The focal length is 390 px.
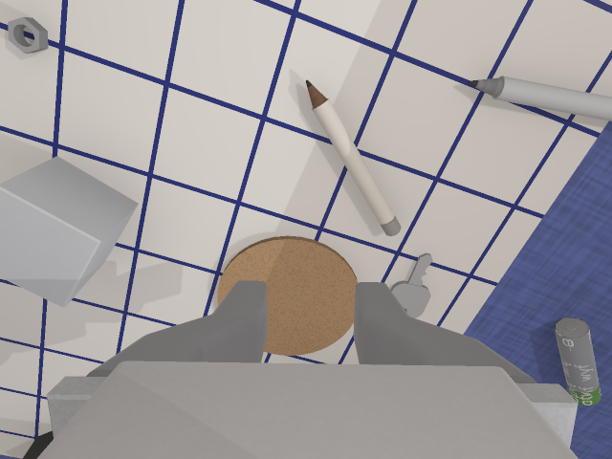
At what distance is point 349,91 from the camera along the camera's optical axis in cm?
18.6

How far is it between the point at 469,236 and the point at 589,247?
73mm

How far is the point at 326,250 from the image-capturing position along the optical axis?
221 mm

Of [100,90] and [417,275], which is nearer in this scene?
[100,90]

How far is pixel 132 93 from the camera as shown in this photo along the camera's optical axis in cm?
18.6

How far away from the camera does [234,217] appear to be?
216 millimetres

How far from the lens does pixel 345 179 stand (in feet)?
0.676

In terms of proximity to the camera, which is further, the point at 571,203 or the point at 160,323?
the point at 160,323

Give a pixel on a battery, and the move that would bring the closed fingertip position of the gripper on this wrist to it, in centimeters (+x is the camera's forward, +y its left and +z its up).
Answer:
(578, 360), offset (12.1, -16.9, -5.6)

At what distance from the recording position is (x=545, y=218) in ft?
0.717

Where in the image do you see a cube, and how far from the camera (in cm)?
(57, 229), 16.8 cm

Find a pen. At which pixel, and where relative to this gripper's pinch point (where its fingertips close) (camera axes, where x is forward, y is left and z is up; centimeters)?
[353, 161], offset (7.0, -2.2, 6.0)

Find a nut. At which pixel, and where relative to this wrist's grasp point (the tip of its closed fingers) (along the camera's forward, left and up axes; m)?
(20, 39), offset (0.051, 0.129, 0.110)

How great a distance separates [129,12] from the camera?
17.1cm

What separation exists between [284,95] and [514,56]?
0.109 metres

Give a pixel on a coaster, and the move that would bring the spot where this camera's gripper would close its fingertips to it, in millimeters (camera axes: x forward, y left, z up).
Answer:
[297,292], offset (112, 6, -12)

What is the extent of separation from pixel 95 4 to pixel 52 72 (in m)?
0.039

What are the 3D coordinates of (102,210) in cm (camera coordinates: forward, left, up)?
(18.8, 9.9, 0.9)

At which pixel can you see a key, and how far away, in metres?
(414, 289), 0.234 metres

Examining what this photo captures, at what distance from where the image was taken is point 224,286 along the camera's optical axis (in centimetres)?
23.1

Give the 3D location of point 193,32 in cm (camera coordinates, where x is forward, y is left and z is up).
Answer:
(17.5, 5.1, 8.9)

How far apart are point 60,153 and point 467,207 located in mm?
217

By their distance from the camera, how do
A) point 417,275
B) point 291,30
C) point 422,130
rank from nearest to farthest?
point 291,30 < point 422,130 < point 417,275
